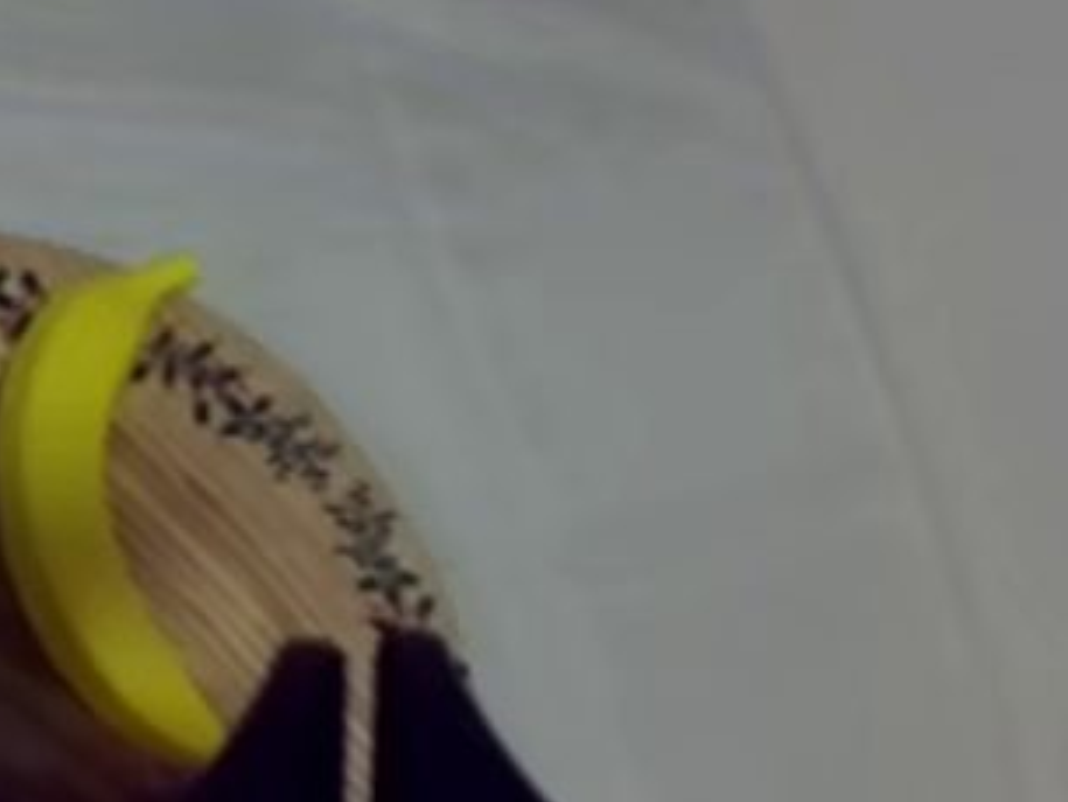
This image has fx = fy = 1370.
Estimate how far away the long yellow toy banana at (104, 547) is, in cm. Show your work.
Real size ≈ 12.2 cm
Edge pixels: (88, 280), (115, 727)
Apparent size = sqrt((115 - 88)^2 + (727 - 280)^2) = 448 px
Distance from the camera = focal length * real size / apparent size = 1370 * 12.2 / 448 = 37.3 cm
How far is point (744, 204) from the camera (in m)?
0.530
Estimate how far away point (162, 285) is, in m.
0.385
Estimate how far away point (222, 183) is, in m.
0.430
